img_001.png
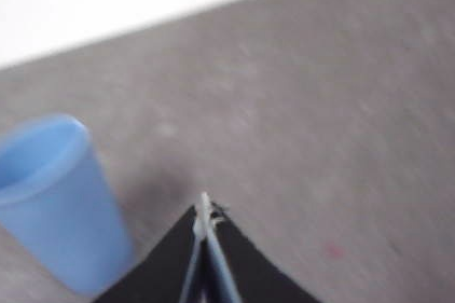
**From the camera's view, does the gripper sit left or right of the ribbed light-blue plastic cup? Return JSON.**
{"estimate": "right"}

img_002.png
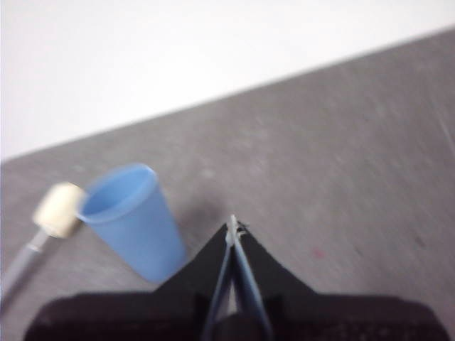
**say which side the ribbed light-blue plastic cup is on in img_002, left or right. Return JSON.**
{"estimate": "left"}

